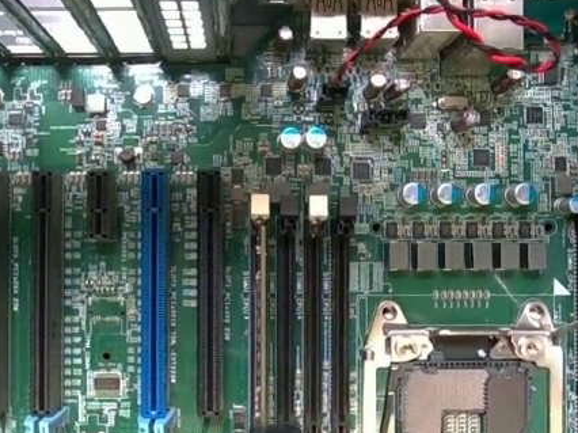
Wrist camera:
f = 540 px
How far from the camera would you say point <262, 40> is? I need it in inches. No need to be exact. 8 inches
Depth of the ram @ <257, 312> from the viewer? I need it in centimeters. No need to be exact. 19 centimeters
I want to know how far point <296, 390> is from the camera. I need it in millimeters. 200 millimeters
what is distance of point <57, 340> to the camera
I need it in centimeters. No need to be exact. 19 centimeters
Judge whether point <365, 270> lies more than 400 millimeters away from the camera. No
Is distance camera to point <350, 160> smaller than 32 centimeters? Yes
